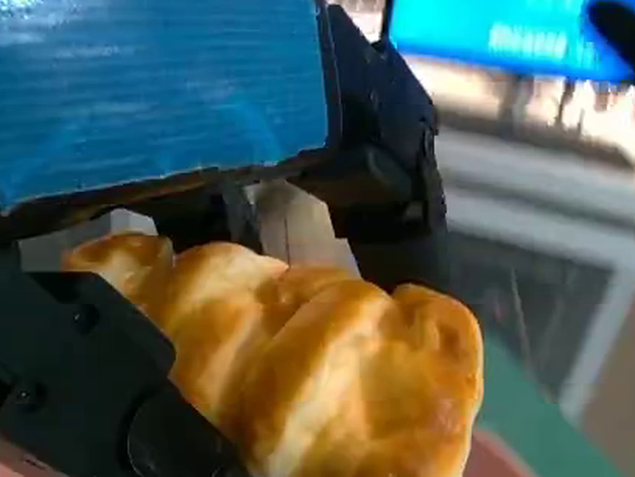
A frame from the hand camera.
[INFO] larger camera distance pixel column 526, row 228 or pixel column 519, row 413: Pixel column 526, row 228
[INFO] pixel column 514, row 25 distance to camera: 1.063 m
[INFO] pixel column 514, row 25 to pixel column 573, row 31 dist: 0.100 m
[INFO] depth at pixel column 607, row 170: 0.945 m
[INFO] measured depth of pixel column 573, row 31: 1.046 m
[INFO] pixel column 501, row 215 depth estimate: 0.969 m
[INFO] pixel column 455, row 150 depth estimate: 0.940 m
